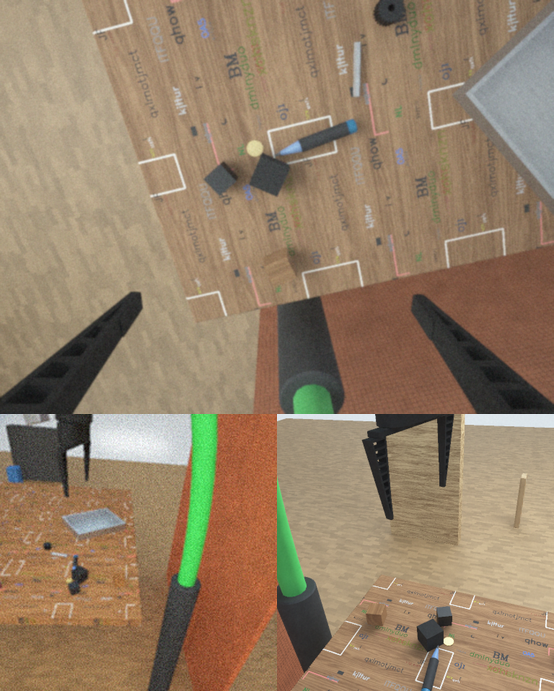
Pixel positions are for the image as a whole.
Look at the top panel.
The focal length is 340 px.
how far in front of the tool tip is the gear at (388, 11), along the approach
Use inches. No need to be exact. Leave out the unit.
10

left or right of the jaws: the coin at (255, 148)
left

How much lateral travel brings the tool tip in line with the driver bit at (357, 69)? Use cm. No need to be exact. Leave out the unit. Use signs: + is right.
8

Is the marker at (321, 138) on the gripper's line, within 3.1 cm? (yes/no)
No.

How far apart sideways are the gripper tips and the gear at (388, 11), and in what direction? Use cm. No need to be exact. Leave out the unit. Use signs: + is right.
11

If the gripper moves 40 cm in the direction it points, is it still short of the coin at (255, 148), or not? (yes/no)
No.

